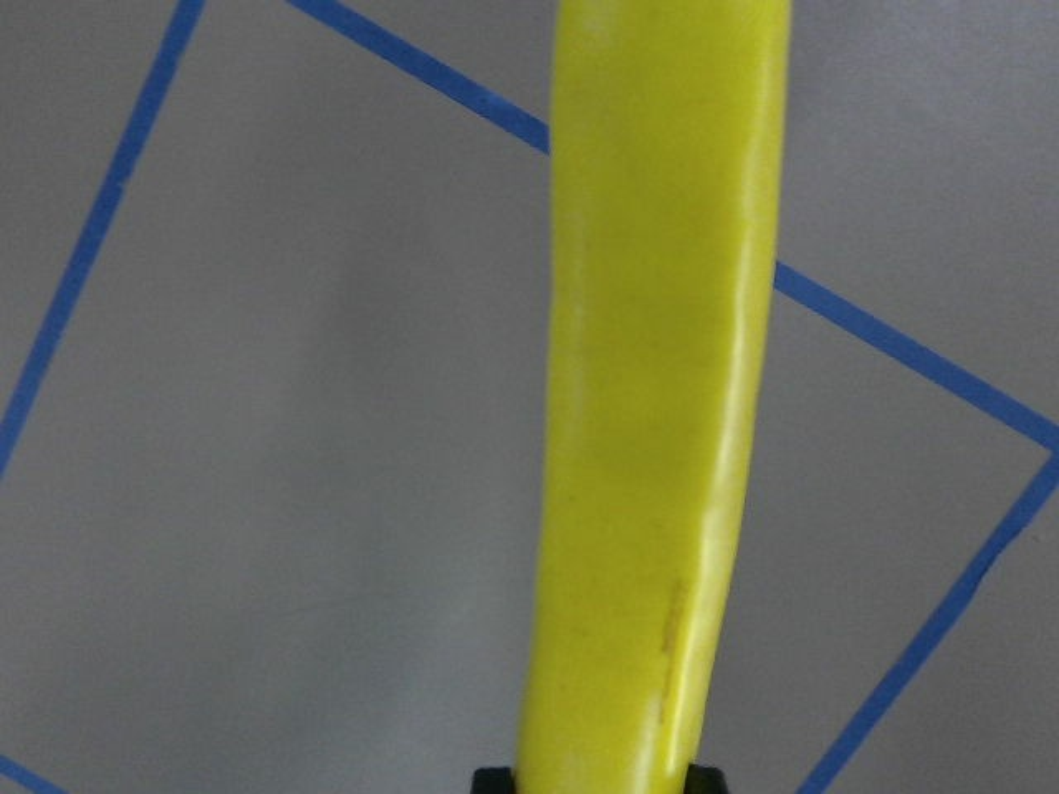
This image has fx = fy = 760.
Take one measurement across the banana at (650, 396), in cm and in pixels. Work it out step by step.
True size: about 3.3 cm
Edges: (548, 390), (755, 403)
Size in the image = sqrt((755 - 548)^2 + (403 - 390)^2) = 207 px
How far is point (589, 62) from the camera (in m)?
0.11
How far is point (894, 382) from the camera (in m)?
0.31
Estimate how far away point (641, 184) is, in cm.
11.4
